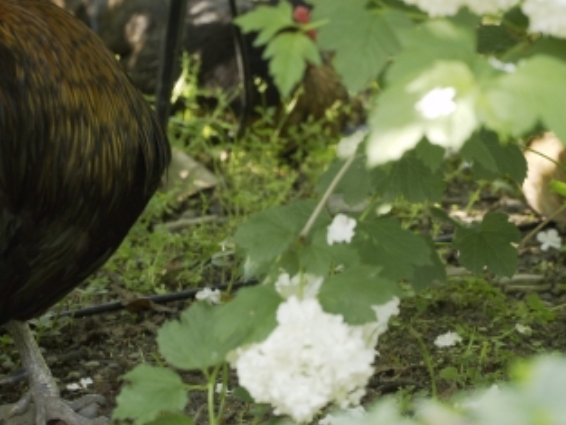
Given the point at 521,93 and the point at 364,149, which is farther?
the point at 364,149

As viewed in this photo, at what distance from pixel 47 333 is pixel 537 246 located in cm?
187

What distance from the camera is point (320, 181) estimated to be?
2.91 metres

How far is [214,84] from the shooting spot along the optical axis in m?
6.01

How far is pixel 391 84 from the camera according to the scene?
6.79ft

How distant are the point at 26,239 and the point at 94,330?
1.03m

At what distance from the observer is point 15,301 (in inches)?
139

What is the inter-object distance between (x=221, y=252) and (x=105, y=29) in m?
1.81

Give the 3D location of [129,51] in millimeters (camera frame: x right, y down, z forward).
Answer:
(-746, -782, 6041)

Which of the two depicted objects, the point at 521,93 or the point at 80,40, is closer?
the point at 521,93

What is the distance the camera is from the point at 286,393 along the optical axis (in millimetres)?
2319

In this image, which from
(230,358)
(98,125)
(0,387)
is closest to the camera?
(230,358)

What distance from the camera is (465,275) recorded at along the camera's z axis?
458 cm

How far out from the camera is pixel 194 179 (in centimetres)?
547

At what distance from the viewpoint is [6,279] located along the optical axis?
3419mm

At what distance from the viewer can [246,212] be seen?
5167 millimetres

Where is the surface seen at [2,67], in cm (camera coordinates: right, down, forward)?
(-74, -38, 326)

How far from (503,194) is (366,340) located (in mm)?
2903

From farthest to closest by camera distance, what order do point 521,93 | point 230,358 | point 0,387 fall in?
point 0,387 > point 230,358 > point 521,93

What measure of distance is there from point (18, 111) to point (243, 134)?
106 inches

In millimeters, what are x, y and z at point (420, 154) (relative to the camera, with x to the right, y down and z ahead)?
(276, -117, 2551)

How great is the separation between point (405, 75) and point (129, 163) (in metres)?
1.56

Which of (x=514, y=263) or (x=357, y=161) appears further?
(x=514, y=263)
